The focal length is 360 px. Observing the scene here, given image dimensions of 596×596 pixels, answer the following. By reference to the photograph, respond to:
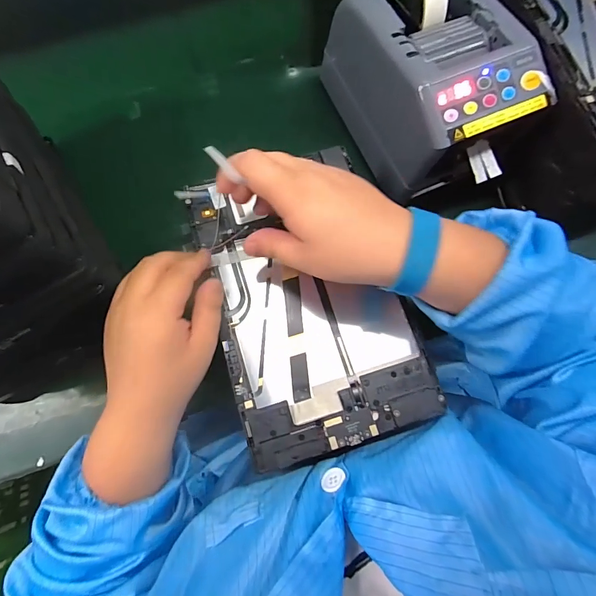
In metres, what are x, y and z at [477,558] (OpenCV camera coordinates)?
(0.084, 0.123, 0.170)

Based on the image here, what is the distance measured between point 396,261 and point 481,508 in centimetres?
14.8

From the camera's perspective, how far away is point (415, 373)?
272 millimetres

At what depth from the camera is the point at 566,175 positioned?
309 mm

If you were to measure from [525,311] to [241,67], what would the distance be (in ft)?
1.39

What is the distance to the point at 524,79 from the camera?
27.9 cm

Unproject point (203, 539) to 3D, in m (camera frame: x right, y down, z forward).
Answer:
(-0.066, 0.169, 0.254)

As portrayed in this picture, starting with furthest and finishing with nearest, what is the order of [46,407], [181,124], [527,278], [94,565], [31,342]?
[181,124] > [46,407] > [31,342] > [94,565] > [527,278]

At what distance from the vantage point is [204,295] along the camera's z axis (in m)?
0.27

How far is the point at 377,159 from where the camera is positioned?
374mm

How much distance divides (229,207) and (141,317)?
0.13 m

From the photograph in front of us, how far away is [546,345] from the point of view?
0.24m

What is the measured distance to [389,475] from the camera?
23.2cm

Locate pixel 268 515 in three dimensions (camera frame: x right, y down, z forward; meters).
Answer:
(-0.020, 0.149, 0.248)

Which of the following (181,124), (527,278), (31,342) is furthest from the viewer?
(181,124)

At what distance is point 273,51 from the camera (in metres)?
0.45

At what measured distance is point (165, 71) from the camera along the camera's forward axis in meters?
0.45

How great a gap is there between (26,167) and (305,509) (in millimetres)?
295

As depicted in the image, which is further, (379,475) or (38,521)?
(38,521)

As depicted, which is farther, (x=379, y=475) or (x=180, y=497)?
(x=180, y=497)

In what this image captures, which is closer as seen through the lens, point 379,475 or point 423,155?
point 379,475

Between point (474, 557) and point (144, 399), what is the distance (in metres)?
0.20
